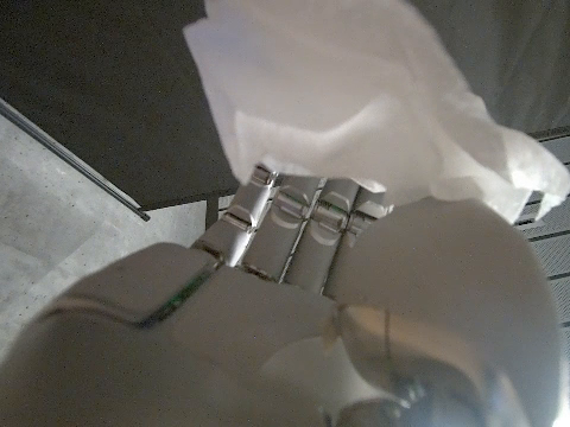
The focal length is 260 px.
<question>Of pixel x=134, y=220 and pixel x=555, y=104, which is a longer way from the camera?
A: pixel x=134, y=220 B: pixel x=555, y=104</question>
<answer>A: pixel x=134, y=220</answer>
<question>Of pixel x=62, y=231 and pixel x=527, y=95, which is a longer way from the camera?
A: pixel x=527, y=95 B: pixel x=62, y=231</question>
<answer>B: pixel x=62, y=231</answer>
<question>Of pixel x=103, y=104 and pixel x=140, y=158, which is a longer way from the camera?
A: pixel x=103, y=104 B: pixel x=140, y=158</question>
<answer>B: pixel x=140, y=158</answer>
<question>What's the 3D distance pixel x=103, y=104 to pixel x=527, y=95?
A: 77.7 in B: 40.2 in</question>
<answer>B: 40.2 in</answer>
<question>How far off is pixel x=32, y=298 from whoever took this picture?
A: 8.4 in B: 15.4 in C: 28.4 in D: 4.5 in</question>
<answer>C: 28.4 in</answer>
